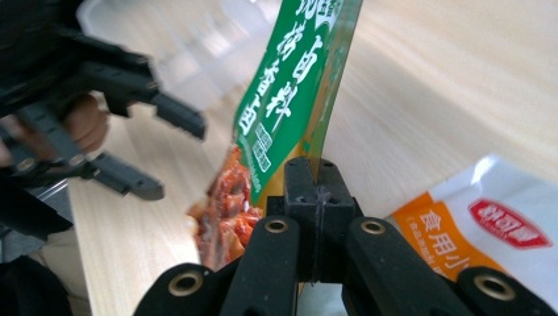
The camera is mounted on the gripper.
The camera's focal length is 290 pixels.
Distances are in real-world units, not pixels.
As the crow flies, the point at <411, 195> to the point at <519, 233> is 0.065 m.
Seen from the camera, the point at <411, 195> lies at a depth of 0.213 m.
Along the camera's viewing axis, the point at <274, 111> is 0.147 m out.
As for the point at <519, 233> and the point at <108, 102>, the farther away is the point at <108, 102>.
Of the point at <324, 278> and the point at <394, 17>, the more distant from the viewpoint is the point at <394, 17>.
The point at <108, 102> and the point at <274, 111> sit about 0.133 m from each other.
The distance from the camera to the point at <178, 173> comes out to 0.278 m.
